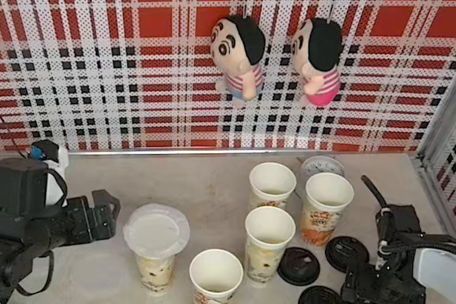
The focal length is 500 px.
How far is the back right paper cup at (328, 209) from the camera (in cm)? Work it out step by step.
Opposite edges: (323, 246), (332, 172)
True span ≈ 15.2 cm
Span in the image = √((332 − 323)² + (246 − 172)²) = 75 px
Depth = focal length × true span ÷ span in the image = 500 × 15.2 ÷ 75 = 101.3 cm
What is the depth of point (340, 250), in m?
1.043
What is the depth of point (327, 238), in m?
1.018
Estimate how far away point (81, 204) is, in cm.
67.0
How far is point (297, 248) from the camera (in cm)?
105.6
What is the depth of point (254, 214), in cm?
91.0
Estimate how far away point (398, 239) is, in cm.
73.5
